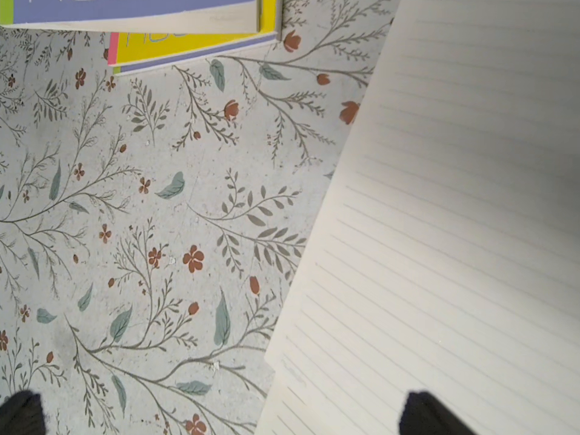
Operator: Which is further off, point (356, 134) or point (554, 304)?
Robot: point (356, 134)
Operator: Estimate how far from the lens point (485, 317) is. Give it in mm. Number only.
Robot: 184
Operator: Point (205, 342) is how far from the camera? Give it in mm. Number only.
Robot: 257
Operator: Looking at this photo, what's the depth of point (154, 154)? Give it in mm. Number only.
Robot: 284
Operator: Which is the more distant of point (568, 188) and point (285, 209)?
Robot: point (285, 209)
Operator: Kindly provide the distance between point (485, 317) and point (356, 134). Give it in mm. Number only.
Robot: 95
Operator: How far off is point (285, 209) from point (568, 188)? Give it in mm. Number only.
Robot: 125
